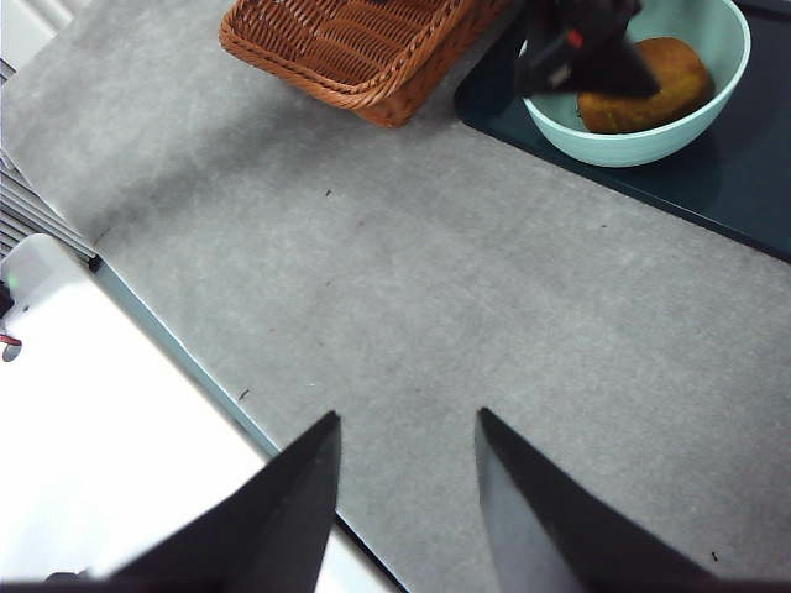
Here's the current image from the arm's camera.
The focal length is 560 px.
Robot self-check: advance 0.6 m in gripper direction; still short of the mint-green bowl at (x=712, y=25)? nope
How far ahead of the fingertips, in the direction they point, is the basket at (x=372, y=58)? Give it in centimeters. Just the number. 38.5
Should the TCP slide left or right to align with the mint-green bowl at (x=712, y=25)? right
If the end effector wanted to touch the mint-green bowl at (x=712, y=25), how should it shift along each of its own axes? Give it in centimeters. right 17.2, then up 10.0, then forward 24.3
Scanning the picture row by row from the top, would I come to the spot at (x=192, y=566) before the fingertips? nope
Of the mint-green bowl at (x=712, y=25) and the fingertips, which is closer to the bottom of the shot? the fingertips
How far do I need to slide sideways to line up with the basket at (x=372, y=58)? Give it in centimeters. left 2.6
